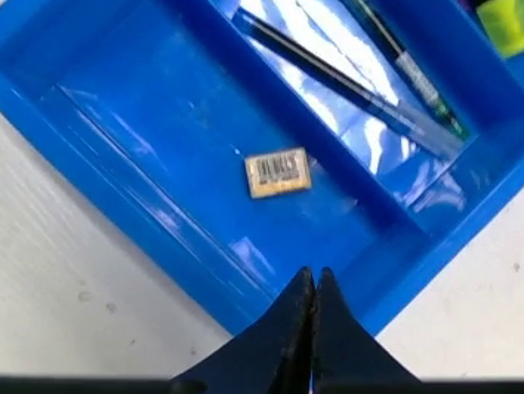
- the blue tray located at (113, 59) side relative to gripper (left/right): Left.
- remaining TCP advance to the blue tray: 172 mm.
